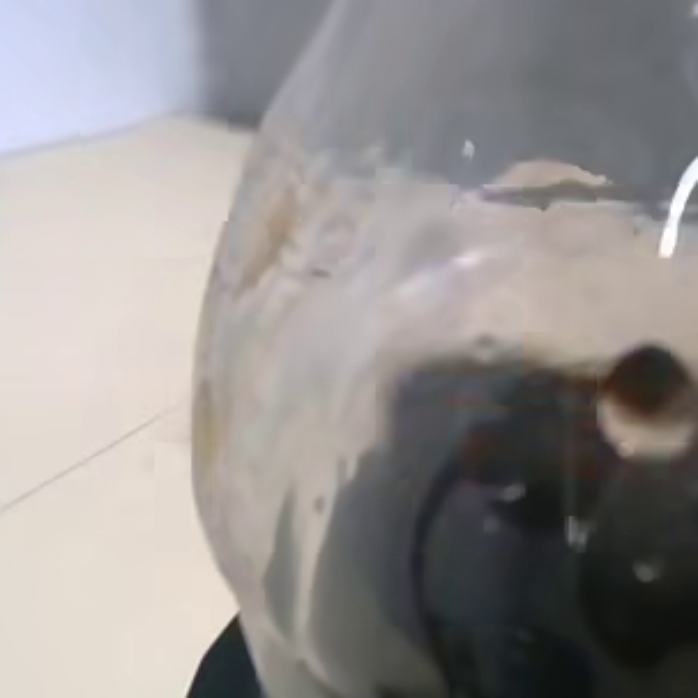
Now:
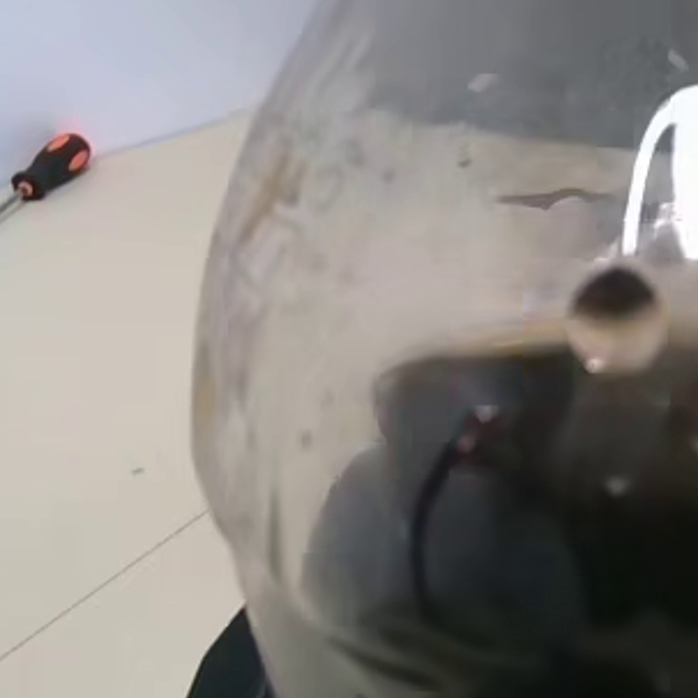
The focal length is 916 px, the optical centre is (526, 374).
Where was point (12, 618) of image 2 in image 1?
out of view
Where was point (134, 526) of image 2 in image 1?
out of view
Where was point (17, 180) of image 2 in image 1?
out of view
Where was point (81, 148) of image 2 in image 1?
out of view
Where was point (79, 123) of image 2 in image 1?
out of view
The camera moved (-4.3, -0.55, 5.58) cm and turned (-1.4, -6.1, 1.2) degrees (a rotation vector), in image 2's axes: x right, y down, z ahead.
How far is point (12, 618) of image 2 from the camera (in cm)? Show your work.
Same point in image 1: out of view, so can't triangulate
Estimated depth ≈ 25.8 cm
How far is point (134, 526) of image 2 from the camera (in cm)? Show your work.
Same point in image 1: out of view, so can't triangulate
Estimated depth ≈ 29.4 cm
